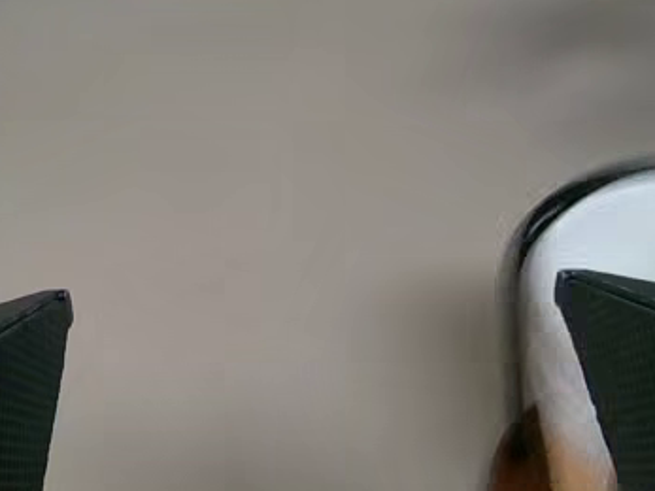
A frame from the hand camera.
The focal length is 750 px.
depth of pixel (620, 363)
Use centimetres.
9.5 centimetres
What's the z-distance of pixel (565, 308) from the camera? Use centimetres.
11.1 centimetres
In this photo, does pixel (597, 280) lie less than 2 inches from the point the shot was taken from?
no
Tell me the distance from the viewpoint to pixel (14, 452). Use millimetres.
77 millimetres
